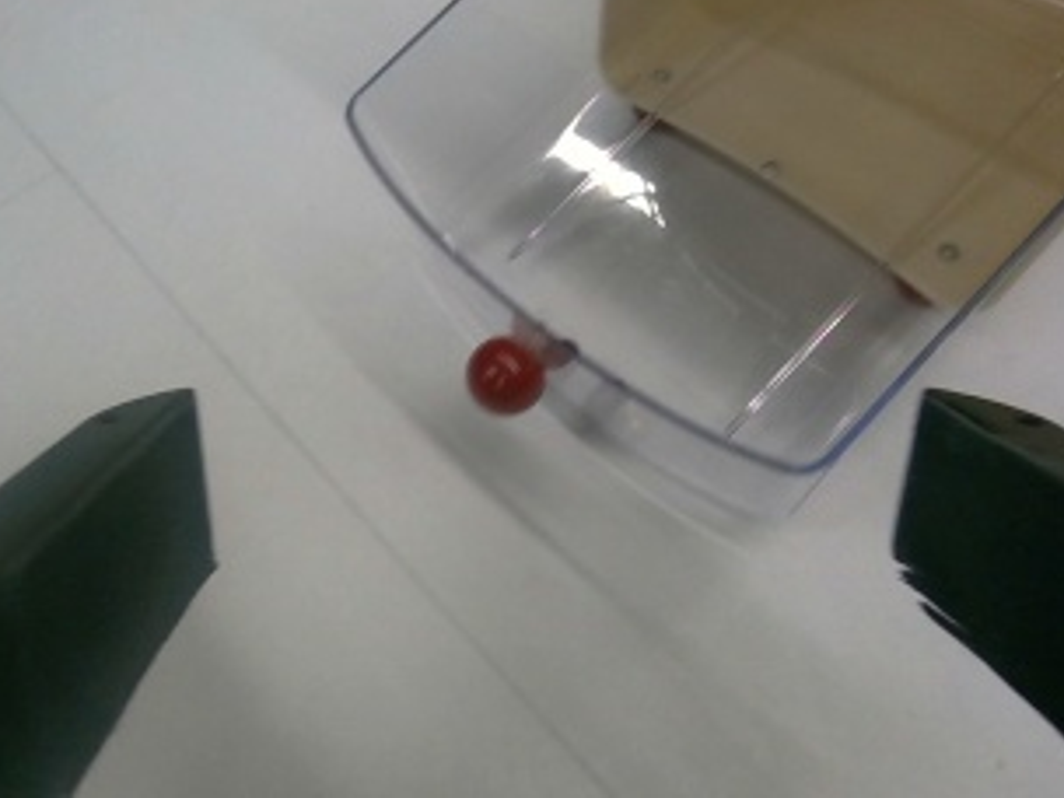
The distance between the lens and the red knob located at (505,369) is 157 millimeters.
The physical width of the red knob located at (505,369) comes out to 17 millimeters.
